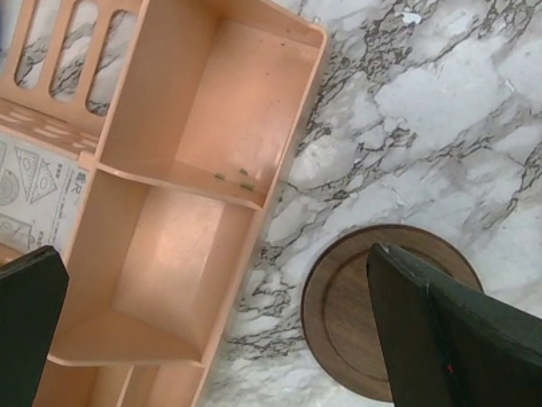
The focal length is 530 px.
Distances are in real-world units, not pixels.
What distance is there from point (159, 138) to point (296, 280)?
0.334 feet

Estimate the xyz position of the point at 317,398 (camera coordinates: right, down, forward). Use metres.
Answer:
(0.025, 0.103, 0.281)

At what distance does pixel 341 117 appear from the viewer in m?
0.27

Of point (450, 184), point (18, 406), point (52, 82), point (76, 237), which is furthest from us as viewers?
point (52, 82)

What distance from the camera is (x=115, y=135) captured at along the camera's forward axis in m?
0.20

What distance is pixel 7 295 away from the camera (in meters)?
0.11

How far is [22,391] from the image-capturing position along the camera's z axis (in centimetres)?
11.8

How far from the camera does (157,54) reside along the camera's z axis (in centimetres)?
21.1

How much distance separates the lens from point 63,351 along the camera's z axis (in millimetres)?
211

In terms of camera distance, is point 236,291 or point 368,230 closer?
point 236,291

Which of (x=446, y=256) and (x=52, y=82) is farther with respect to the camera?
(x=52, y=82)

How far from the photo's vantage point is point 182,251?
0.26 m

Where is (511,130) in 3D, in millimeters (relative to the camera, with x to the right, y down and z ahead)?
(115, -35, 256)

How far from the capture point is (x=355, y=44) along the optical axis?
0.865ft

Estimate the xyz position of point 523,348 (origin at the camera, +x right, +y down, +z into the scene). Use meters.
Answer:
(0.036, 0.021, 0.078)

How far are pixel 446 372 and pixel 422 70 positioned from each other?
192 mm

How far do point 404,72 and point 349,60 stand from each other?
2.8 cm

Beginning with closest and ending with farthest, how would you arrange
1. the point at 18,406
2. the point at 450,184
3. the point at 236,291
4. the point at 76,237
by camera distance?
1. the point at 18,406
2. the point at 76,237
3. the point at 236,291
4. the point at 450,184

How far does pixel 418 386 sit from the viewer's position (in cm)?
11.3

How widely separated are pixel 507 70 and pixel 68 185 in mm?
229

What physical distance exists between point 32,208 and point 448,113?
0.732 feet

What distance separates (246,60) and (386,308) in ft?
0.56
